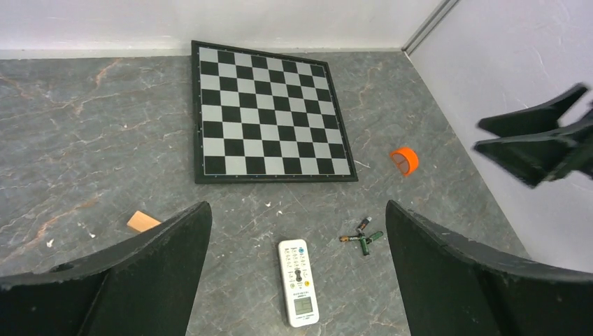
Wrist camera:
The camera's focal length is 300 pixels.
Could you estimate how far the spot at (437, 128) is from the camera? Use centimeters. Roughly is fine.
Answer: 82
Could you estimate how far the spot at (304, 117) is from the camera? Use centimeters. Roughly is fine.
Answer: 63
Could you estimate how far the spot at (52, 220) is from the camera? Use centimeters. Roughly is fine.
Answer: 41
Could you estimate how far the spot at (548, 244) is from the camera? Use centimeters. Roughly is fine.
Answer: 73
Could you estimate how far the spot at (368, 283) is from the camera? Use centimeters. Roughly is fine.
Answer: 55
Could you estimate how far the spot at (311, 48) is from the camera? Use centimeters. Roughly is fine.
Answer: 78
